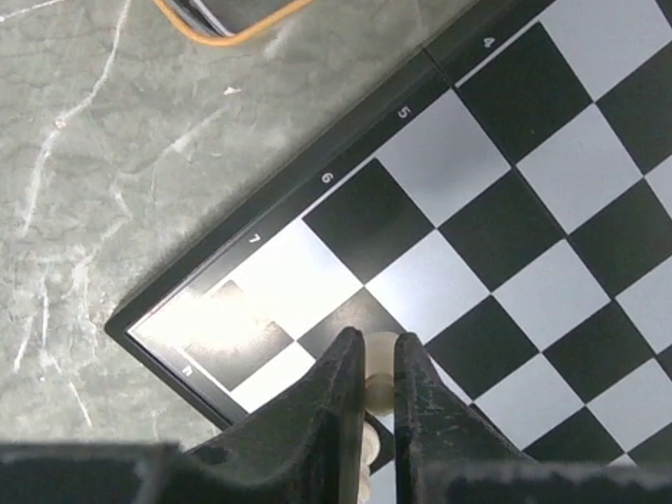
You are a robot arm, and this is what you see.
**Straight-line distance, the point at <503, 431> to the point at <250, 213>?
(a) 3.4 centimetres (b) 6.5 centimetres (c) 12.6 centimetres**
(c) 12.6 centimetres

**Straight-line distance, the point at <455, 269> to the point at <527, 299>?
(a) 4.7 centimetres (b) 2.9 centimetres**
(b) 2.9 centimetres

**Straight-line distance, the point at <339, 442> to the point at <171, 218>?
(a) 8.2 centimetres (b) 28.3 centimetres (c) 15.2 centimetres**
(c) 15.2 centimetres

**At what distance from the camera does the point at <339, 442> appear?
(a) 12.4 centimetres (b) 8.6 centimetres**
(b) 8.6 centimetres

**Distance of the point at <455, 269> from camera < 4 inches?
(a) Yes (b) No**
(b) No

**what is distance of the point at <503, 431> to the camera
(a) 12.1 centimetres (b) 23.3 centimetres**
(b) 23.3 centimetres

